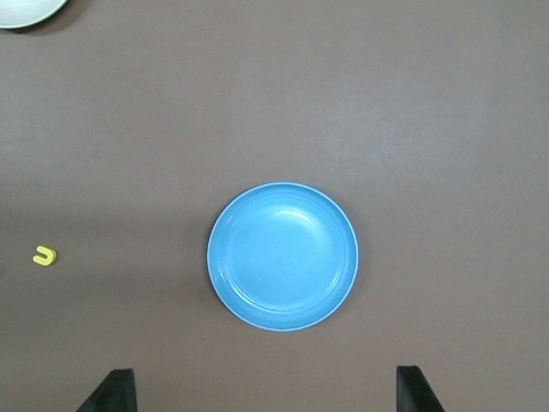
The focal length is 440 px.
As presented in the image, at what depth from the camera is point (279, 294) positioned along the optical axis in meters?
0.598

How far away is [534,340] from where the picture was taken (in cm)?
59.9

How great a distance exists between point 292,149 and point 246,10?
0.188m

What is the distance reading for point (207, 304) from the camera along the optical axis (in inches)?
23.98

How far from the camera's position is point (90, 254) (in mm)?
609

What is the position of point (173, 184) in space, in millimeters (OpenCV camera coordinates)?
(-134, -28, 598)

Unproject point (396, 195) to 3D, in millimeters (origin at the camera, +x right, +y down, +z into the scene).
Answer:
(164, -15, 590)

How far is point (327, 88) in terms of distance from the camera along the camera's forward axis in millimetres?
583

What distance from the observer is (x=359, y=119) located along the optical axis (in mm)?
584

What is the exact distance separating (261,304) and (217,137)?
231mm

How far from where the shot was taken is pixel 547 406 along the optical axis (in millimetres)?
606

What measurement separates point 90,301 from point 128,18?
0.380 meters

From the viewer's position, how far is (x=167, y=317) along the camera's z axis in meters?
0.612

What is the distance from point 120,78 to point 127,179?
0.132 metres

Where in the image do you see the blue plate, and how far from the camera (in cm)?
[284,258], 59.6 cm

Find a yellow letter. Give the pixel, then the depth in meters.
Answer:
(44,255), 0.606 meters
